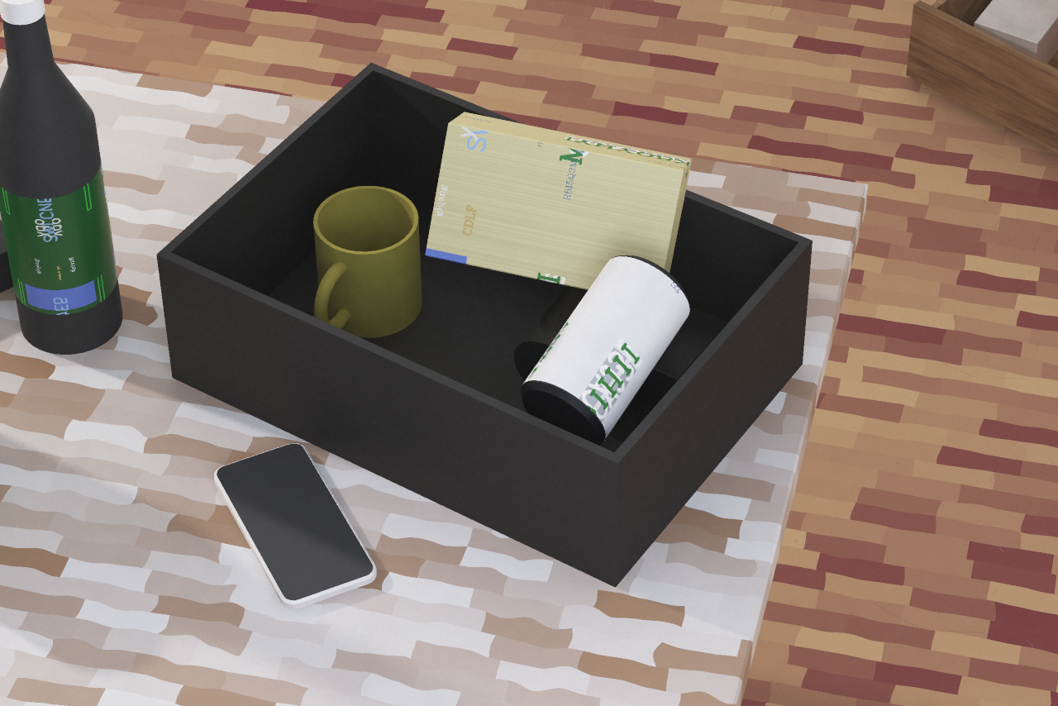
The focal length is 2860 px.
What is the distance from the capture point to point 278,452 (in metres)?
2.020

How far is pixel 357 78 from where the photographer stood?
214.8 cm

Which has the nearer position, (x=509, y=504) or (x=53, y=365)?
(x=509, y=504)

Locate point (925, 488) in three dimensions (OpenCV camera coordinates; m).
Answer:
(0.408, 0.139, 2.949)

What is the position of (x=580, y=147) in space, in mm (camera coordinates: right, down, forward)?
(36, -142, 1973)

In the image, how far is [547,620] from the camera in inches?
75.38

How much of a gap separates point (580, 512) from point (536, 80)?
5.252 ft

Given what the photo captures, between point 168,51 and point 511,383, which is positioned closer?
point 511,383

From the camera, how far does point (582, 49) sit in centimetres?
349.2

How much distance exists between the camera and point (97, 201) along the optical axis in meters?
2.034

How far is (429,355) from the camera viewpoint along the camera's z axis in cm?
209.8

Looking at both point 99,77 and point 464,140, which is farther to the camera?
point 99,77

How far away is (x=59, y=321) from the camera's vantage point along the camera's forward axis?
2.083 meters

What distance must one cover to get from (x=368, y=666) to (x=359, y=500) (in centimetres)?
15.2

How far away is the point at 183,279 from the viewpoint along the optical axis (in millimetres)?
2005

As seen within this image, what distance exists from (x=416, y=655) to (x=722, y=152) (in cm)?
154.6

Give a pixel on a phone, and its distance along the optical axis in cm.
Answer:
(294, 526), 196.8 cm

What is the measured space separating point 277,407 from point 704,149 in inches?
55.10

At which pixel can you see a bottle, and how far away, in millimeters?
(53, 196), 2003 millimeters
